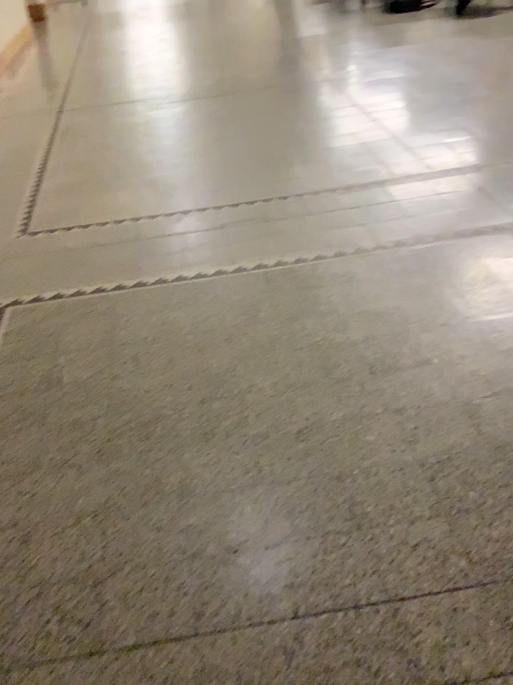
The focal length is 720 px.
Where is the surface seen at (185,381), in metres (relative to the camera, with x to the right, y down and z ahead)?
(-0.23, 0.12, 2.26)

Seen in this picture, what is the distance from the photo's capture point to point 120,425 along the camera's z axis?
2.09m

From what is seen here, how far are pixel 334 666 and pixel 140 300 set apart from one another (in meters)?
1.67

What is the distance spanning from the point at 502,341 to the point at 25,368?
1.56 meters

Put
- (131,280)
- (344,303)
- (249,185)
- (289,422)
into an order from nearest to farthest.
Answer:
1. (289,422)
2. (344,303)
3. (131,280)
4. (249,185)

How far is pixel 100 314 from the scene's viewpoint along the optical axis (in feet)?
8.76

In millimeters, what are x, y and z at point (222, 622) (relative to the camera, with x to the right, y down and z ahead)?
(-72, 584, 1497)

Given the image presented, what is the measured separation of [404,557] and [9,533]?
952 millimetres

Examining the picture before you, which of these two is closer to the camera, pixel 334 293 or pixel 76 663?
pixel 76 663

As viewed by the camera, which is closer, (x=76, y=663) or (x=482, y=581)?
(x=76, y=663)

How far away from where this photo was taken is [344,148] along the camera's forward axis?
161 inches

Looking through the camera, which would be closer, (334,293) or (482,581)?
(482,581)

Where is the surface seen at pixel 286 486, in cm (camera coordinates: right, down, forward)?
(8, 37, 183)

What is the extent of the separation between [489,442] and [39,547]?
117cm

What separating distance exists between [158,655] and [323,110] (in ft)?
13.2

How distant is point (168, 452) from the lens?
1977mm

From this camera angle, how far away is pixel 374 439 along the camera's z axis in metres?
1.95

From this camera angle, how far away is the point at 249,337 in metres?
2.44

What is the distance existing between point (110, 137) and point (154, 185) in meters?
1.04

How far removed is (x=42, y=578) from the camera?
5.34 ft

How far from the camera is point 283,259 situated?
2.94m

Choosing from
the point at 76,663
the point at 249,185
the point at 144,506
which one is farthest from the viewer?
the point at 249,185

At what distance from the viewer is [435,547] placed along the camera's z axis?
1.62 m
